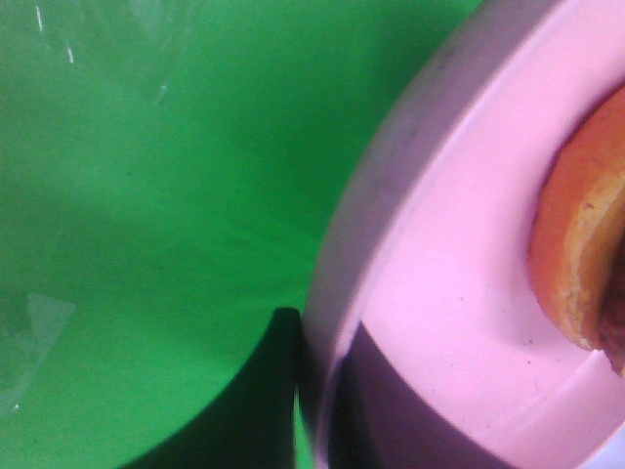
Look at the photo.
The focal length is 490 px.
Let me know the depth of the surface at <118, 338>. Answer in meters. approx. 0.186 meters
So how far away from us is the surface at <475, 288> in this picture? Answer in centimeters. approx. 14.5 centimeters
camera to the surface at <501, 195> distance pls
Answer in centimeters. approx. 13.4 centimeters
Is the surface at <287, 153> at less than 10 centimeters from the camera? no
